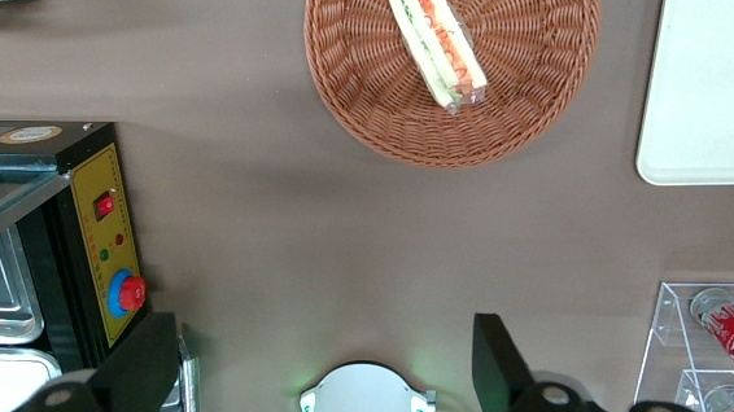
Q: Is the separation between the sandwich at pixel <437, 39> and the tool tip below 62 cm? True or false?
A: True
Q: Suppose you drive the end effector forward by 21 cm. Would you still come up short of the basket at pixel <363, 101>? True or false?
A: True
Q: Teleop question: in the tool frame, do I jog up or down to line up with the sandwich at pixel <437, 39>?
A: Up
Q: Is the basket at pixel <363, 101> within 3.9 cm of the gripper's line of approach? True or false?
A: False
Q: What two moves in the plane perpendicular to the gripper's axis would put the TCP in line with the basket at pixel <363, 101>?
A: 1.1 cm right, 4.9 cm up
